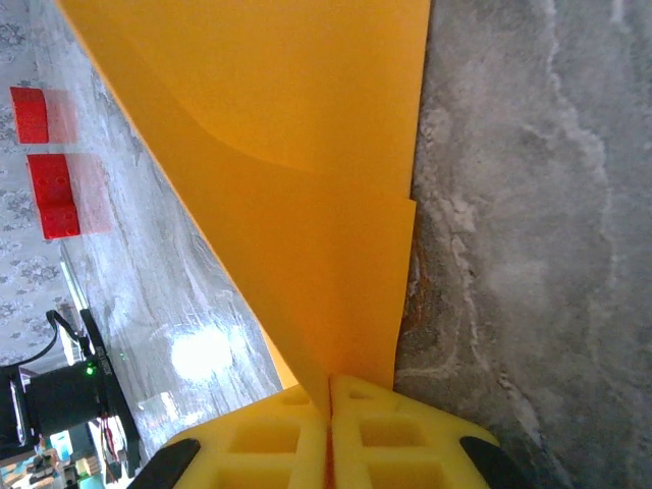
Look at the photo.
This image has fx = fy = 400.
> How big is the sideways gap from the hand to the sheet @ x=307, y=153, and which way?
left 5 mm
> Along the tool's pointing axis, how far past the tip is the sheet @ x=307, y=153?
about 11 mm
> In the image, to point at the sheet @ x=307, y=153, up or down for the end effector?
up
